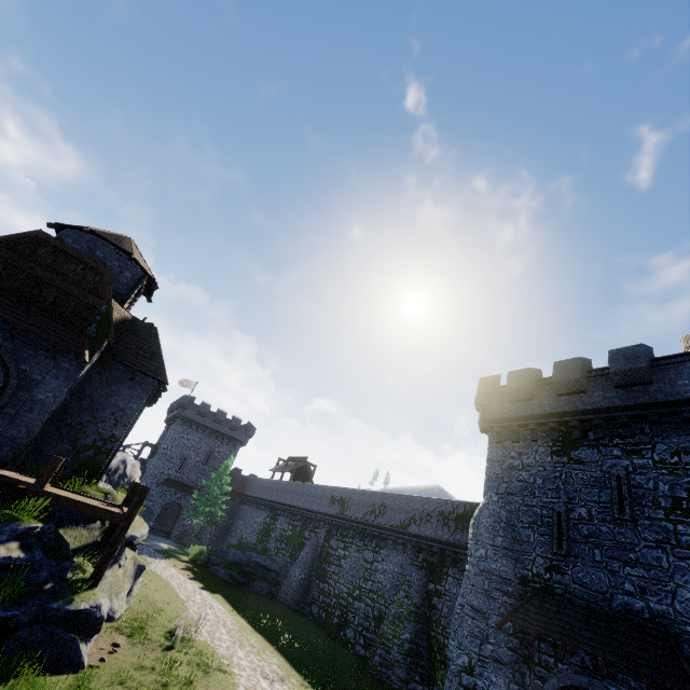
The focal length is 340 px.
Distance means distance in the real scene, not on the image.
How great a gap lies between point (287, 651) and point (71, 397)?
16.9 meters

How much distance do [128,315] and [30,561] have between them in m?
13.7

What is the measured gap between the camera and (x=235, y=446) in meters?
51.7

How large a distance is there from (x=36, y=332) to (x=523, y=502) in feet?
74.5

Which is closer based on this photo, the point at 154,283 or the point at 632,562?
the point at 632,562

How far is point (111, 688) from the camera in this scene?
391 inches

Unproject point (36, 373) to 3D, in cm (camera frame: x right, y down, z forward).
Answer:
(-1256, 116, 1403)

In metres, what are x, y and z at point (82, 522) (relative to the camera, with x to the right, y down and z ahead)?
(-10.69, 7.22, 14.05)

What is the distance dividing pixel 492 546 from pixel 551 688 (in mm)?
4864

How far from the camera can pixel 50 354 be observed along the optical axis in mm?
14445

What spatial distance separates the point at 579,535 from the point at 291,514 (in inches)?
1222

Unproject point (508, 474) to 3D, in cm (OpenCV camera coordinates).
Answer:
(856, 681, 1808)

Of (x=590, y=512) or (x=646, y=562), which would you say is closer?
(x=646, y=562)

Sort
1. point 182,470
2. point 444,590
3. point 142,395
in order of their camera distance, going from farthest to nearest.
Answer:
point 182,470 > point 444,590 > point 142,395

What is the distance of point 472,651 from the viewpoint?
14297 millimetres

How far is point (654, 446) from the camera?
1386cm

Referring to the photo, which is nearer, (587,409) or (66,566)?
(66,566)

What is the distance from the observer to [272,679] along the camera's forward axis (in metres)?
14.2

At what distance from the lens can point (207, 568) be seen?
106 feet

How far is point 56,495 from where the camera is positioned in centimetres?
1149

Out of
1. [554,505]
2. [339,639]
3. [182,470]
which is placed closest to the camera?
[554,505]

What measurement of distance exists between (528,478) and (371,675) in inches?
558

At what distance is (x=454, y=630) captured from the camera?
15.5 meters
